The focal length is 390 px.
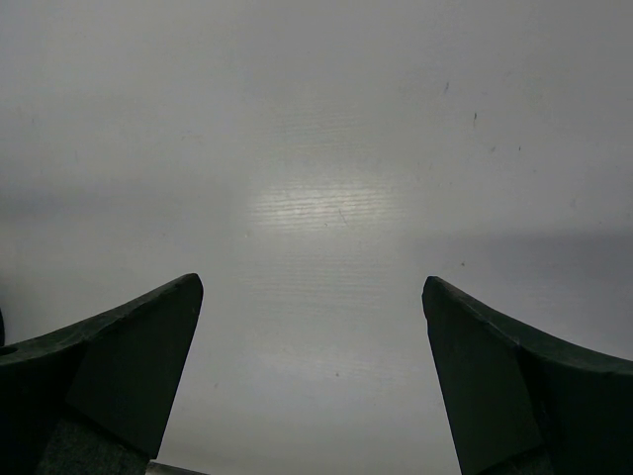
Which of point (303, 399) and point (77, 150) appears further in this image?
point (77, 150)

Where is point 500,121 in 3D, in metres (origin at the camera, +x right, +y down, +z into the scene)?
(0.142, -0.092, 0.312)

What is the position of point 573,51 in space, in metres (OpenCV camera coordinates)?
(0.188, -0.138, 0.291)

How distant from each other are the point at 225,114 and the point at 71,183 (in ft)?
0.765

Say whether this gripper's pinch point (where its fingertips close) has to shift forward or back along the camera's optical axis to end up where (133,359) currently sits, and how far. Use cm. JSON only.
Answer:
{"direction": "back", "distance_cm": 4.9}

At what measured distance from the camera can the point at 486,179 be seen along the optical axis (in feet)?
1.048

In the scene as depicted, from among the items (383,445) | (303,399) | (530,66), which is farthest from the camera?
(303,399)

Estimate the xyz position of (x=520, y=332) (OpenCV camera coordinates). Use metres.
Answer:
(0.045, 0.023, 0.088)

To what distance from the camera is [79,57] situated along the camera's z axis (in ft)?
1.476

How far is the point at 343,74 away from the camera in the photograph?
1.147ft

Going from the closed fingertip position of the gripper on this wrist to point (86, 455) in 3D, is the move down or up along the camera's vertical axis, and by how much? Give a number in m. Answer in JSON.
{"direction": "down", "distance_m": 0.029}

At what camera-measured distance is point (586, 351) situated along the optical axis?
78mm

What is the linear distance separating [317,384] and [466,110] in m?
0.290

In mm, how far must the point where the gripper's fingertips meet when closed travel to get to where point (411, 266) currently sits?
214

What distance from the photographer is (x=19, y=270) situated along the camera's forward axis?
0.520 m

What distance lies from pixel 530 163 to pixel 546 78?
6.6cm

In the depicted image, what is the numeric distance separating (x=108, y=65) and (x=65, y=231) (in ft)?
0.687

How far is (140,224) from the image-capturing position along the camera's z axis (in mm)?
443

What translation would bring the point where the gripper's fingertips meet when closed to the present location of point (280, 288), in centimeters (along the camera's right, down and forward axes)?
(-3.9, 3.5, 24.2)

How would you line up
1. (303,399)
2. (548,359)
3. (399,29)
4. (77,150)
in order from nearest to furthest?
1. (548,359)
2. (399,29)
3. (303,399)
4. (77,150)

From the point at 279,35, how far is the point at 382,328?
292 mm

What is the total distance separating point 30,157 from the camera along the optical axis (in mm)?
494

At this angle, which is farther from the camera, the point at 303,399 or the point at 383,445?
the point at 303,399

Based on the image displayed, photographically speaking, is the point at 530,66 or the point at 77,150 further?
the point at 77,150

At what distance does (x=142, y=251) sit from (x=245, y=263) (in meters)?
0.136

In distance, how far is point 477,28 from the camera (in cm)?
31.0

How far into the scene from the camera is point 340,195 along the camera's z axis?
36.1 cm
